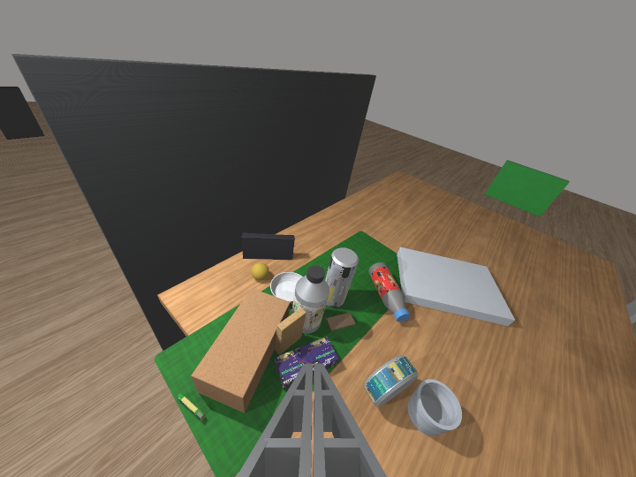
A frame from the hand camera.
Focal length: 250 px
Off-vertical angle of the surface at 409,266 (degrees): 90
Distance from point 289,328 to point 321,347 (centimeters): 8.0
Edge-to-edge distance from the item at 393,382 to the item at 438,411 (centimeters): 0.8
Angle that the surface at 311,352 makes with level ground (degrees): 0
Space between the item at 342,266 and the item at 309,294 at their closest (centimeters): 2.5
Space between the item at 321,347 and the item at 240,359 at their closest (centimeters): 1.0
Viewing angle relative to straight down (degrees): 51
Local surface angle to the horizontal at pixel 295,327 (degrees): 89
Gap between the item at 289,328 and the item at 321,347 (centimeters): 1.0
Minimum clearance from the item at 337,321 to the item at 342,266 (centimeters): 2.0
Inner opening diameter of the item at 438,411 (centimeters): 5.7
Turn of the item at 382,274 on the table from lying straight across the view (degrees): 78
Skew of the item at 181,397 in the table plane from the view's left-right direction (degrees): 30
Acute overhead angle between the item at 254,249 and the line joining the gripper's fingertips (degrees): 6
